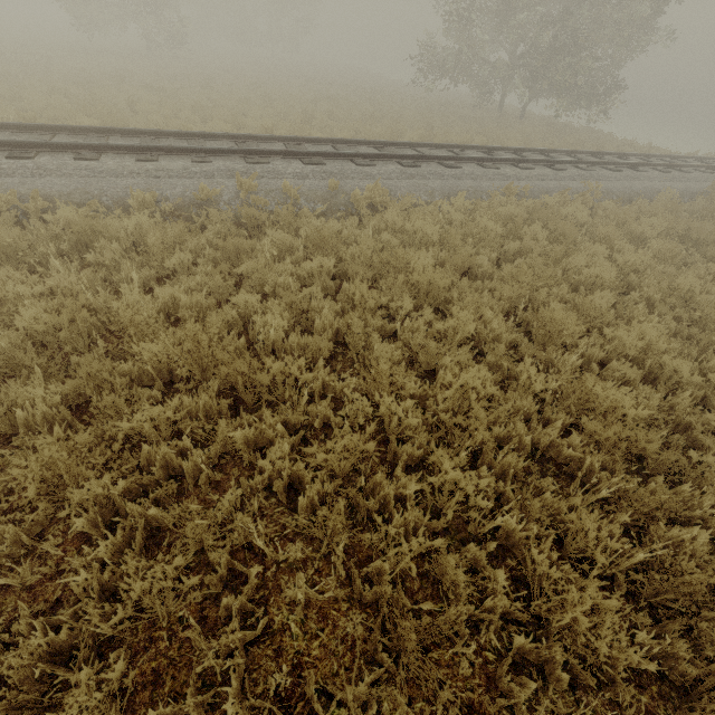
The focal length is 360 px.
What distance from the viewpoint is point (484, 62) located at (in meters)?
22.4

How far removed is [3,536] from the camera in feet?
8.53

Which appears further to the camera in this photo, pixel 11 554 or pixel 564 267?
pixel 564 267

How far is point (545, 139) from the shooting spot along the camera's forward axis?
19.1 m

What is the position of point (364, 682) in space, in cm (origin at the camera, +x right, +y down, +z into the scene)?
(4, 198, 218)

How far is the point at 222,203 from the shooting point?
7.15 meters

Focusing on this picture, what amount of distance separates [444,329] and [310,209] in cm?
443

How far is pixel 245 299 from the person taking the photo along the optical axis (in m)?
4.96

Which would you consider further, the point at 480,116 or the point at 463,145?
the point at 480,116

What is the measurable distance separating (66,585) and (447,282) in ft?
17.3

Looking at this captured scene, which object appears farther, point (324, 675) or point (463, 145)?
point (463, 145)

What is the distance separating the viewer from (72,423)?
11.0 ft

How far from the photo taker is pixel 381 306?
18.7 ft

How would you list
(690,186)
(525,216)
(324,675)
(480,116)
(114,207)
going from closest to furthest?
(324,675), (114,207), (525,216), (690,186), (480,116)

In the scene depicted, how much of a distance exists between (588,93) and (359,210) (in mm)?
21319

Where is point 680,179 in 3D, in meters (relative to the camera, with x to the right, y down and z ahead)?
(12.19, -6.71, 13.47)

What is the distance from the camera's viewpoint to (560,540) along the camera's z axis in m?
3.18

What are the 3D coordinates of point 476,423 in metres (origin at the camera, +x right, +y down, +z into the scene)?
(1.11, 0.62, 3.33)

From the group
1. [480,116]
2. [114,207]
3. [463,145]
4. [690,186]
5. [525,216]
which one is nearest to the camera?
[114,207]

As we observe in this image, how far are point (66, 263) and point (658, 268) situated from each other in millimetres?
10845

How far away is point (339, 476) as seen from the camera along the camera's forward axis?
11.0 ft

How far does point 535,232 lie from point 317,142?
22.0ft

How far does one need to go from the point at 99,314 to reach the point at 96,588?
333 cm
